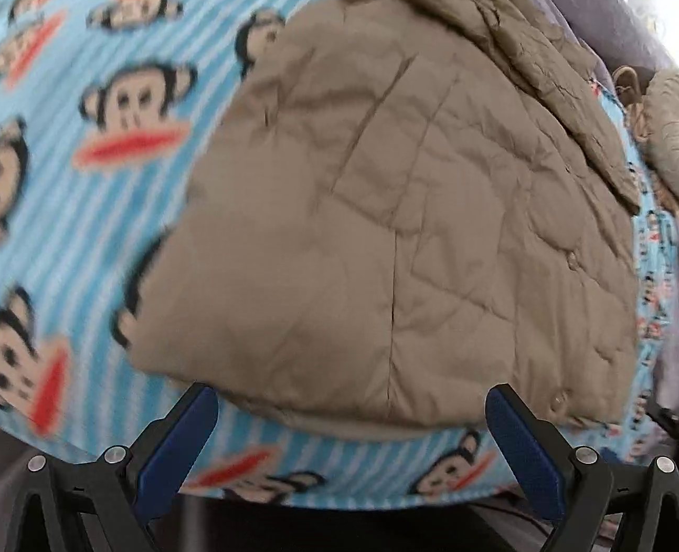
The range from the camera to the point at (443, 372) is 158 mm.
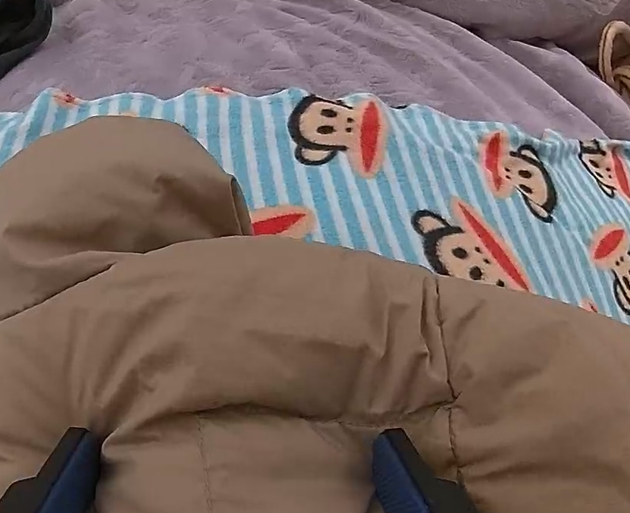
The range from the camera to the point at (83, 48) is 358 mm.
